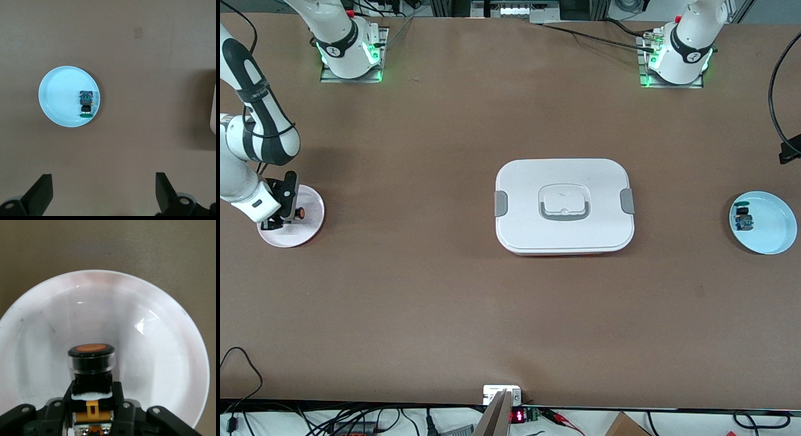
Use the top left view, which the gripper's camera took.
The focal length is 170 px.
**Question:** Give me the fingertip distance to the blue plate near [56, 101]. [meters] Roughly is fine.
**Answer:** Approximately 0.42 m

